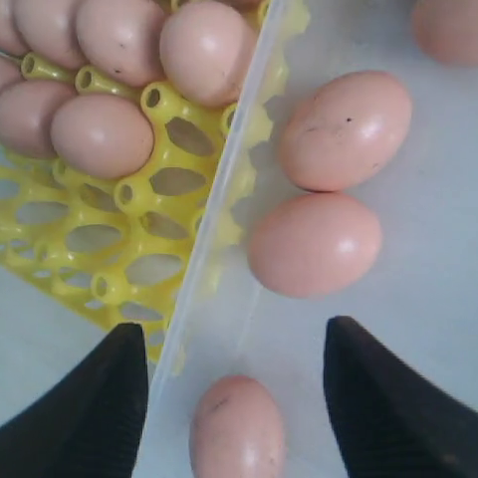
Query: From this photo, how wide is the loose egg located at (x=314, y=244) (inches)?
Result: approx. 2.2in
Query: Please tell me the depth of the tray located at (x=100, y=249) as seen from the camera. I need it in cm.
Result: approx. 27.9cm
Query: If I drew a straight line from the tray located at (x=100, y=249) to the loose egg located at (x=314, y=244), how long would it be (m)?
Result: approx. 0.138m
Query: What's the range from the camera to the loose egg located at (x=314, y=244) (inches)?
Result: approx. 7.5in
